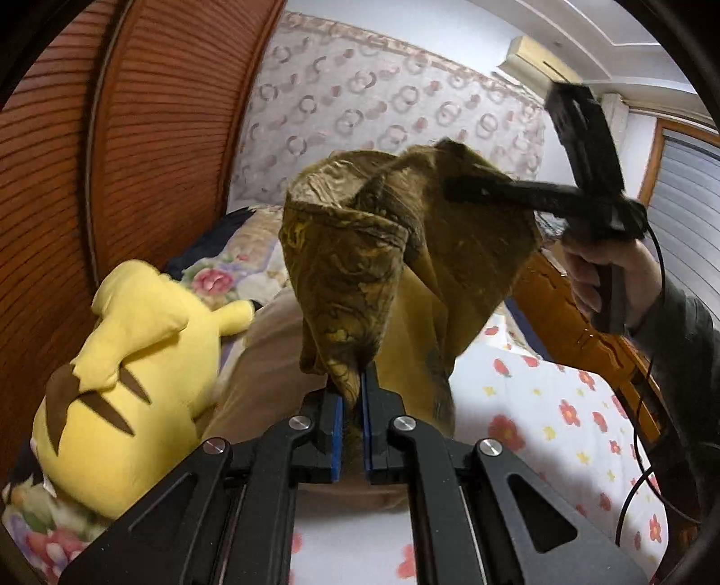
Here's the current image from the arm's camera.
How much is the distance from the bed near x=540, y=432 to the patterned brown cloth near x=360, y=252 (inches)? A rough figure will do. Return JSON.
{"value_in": 12}
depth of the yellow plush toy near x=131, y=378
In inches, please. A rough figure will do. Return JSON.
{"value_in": 9}
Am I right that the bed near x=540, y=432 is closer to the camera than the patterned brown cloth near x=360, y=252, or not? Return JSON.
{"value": false}
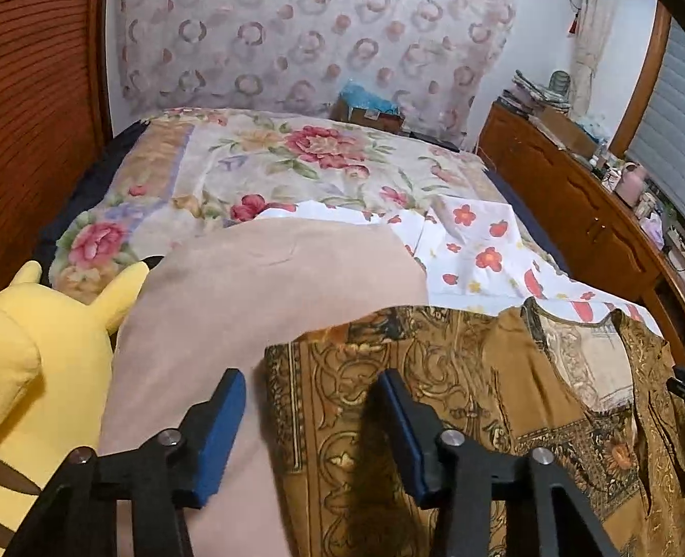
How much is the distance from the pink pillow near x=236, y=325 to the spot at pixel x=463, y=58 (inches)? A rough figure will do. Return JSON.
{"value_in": 78}
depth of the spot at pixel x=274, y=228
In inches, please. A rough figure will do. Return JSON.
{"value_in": 7}
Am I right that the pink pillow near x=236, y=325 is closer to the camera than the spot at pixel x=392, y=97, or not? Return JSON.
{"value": true}
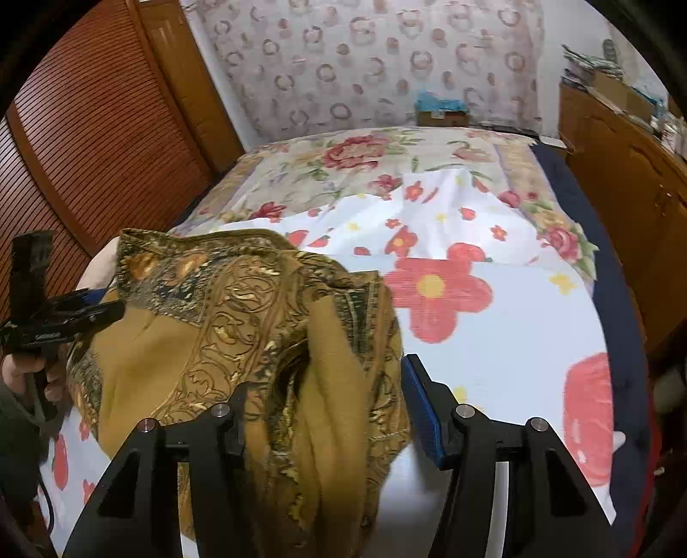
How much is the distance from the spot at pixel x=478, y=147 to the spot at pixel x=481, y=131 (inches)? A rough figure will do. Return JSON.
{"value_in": 8}
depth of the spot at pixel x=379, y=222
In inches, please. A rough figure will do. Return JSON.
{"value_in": 21}
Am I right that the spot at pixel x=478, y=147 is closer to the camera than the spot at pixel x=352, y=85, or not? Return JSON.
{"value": true}
